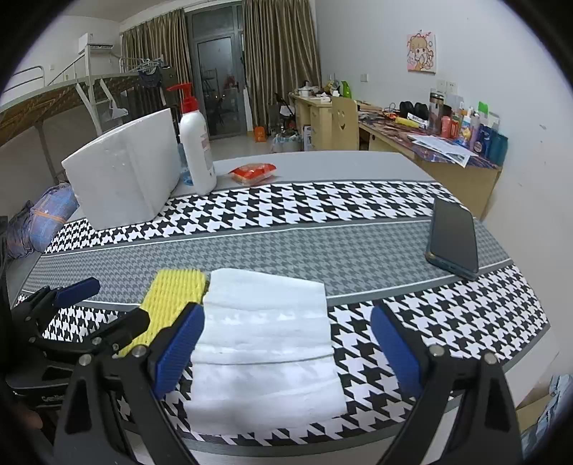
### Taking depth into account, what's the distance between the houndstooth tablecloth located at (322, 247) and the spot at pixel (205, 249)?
0.138 m.

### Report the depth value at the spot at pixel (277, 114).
2.845 m.

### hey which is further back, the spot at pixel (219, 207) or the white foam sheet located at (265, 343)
The spot at pixel (219, 207).

